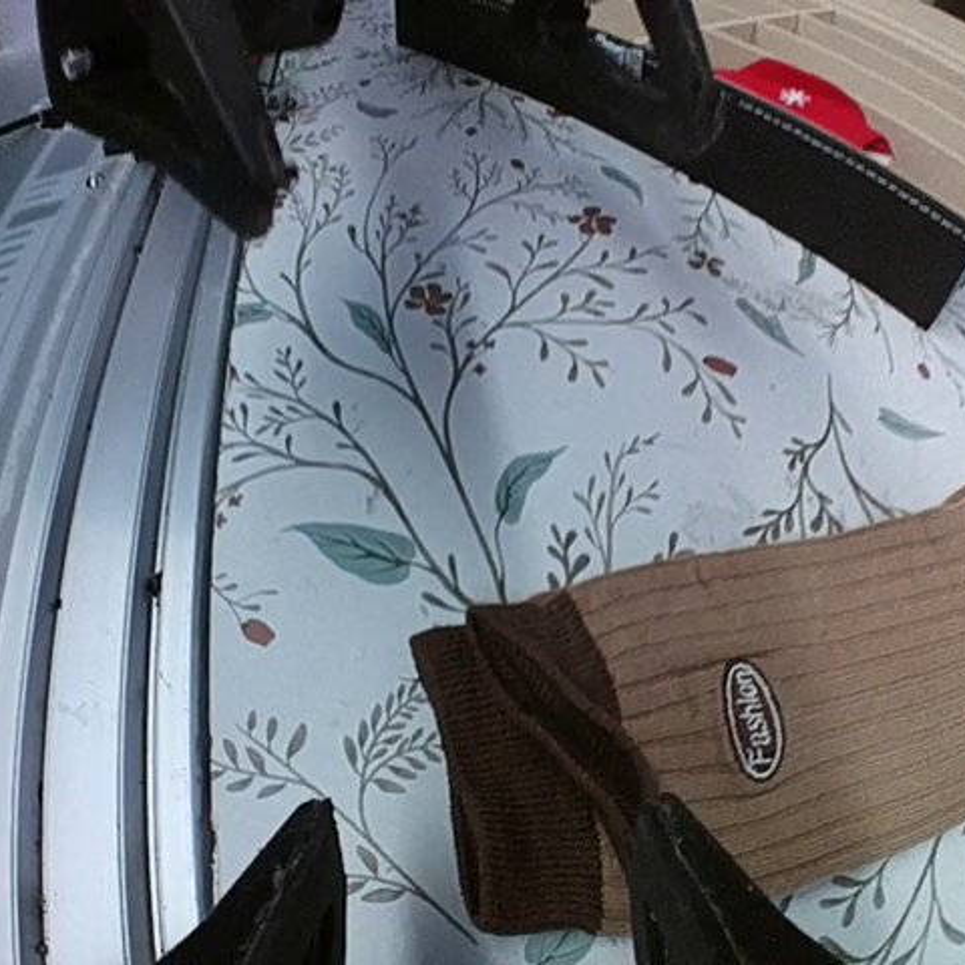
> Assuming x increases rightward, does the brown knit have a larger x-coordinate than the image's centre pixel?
yes
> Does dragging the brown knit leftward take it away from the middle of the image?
no
